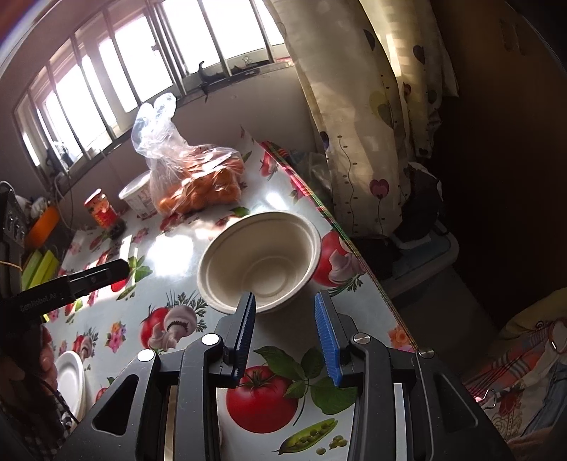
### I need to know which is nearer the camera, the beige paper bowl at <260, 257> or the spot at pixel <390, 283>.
beige paper bowl at <260, 257>

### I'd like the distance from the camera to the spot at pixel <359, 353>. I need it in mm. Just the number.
70

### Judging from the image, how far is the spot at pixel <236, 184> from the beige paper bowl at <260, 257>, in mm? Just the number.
182

